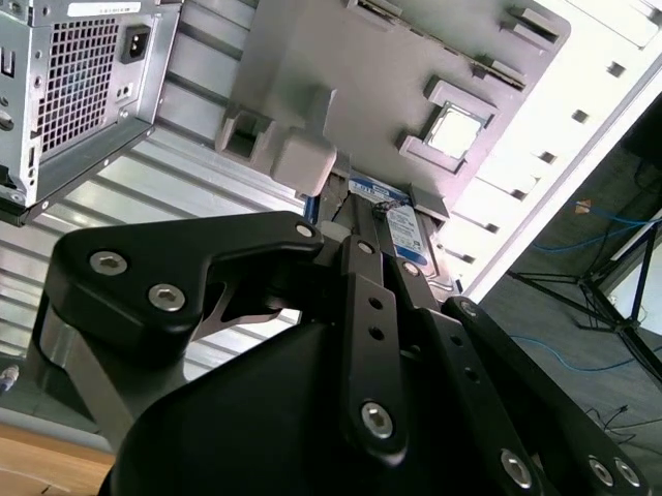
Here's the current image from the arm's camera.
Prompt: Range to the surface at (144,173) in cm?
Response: About 37.4cm.

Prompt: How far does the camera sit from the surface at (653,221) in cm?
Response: About 101.5cm.

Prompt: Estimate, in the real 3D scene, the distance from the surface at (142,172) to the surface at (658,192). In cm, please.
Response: About 143.7cm.

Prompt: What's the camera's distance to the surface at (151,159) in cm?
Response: About 36.8cm.

